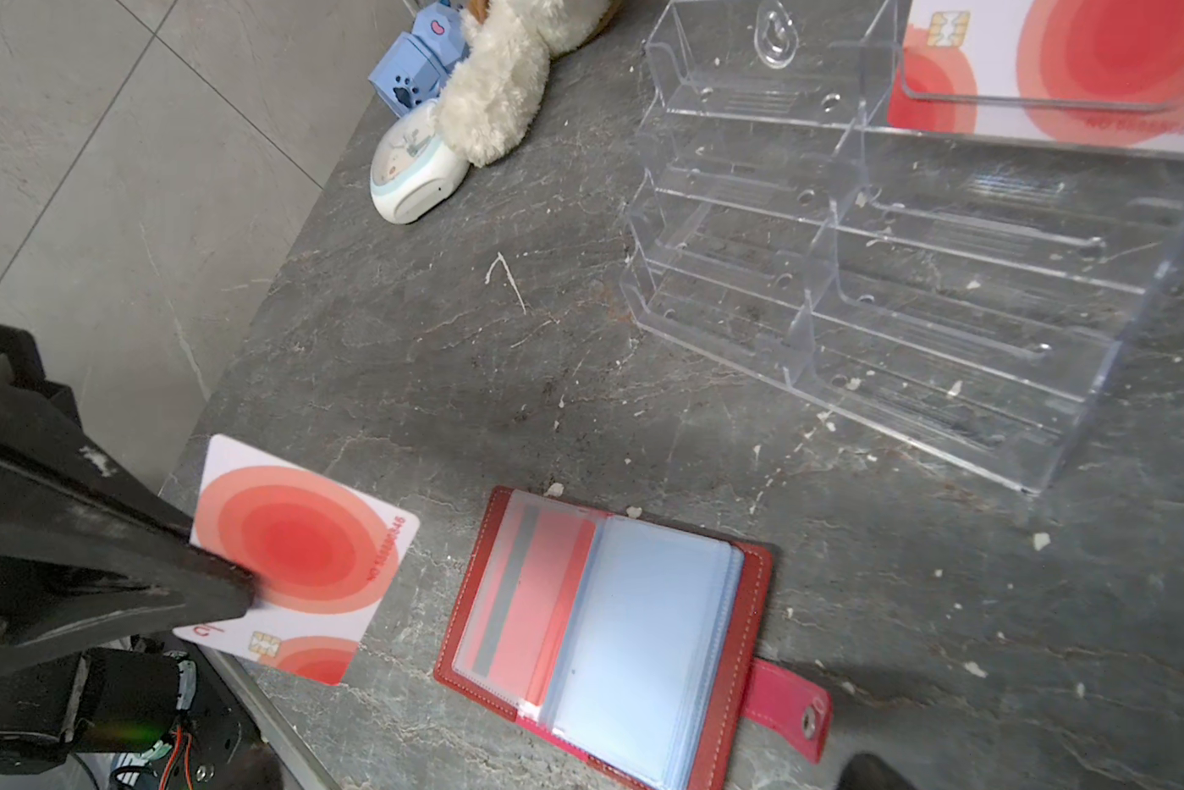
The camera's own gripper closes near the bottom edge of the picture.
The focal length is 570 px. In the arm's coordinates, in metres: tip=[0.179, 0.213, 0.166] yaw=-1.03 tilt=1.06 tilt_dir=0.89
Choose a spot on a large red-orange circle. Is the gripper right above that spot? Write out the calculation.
Large red-orange circle: pixel (283, 521)
Spot straight below the gripper: (774, 777)
Gap right in the image ≈ -0.082 m
Gap up in the image ≈ 0.058 m
Image right, in the arm's axes = (cos(yaw), sin(yaw)) = (cos(-1.03), sin(-1.03)) = (0.515, -0.857)
Image up, in the arm's axes = (-sin(yaw), cos(yaw)) = (0.857, 0.515)
Move = gap right * image right + gap up * image up = -0.082 * (0.515, -0.857) + 0.058 * (0.857, 0.515) = (0.007, 0.100) m
New position = tip + move = (0.179, 0.213) + (0.007, 0.100) = (0.186, 0.313) m
Distance to move = sqrt(0.007^2 + 0.100^2) = 0.100 m
Lined up (within 0.02 m)? 0.100 >= 0.02, so no
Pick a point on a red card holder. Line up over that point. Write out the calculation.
Red card holder: pixel (790, 704)
Spot straight below the gripper: (774, 777)
Gap right in the image ≈ 0.013 m
Gap up in the image ≈ 0.022 m
Image right, in the arm's axes = (cos(yaw), sin(yaw)) = (cos(-1.03), sin(-1.03)) = (0.515, -0.857)
Image up, in the arm's axes = (-sin(yaw), cos(yaw)) = (0.857, 0.515)
Move = gap right * image right + gap up * image up = 0.013 * (0.515, -0.857) + 0.022 * (0.857, 0.515) = (0.026, 0.000) m
New position = tip + move = (0.179, 0.213) + (0.026, 0.000) = (0.205, 0.213) m
Distance to move = sqrt(0.026^2 + 0.000^2) = 0.026 m
Already lined up (within 0.02 m)? 0.026 >= 0.02, so no
